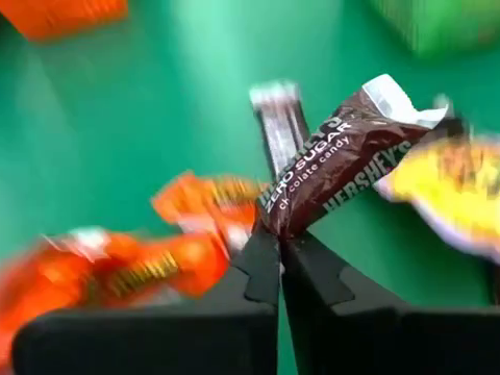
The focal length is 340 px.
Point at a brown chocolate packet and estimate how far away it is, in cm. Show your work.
Location: (364, 140)
Edge pixels: (272, 231), (406, 96)
Span in the image = √((406 − 272)² + (231 − 96)²) = 190 px
Real span ≈ 5.4 cm
Distance = focal length × real span ÷ span in the image = 340 × 5.4 ÷ 190 = 9.7 cm
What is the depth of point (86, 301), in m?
0.12
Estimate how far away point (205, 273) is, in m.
0.14
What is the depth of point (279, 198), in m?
0.10
